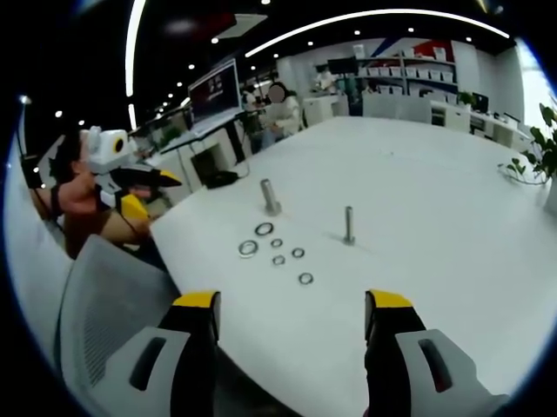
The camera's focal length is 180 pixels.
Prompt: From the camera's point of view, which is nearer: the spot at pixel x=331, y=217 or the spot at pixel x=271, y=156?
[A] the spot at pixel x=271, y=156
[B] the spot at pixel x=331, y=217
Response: [B]

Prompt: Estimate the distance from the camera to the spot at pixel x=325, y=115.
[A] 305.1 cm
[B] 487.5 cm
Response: [A]

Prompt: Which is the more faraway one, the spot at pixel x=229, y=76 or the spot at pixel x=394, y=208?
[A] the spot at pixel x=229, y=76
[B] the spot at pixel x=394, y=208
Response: [A]

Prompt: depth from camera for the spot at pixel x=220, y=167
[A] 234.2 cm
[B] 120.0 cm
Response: [A]

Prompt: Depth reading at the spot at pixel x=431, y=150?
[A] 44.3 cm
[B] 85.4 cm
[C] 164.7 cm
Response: [A]

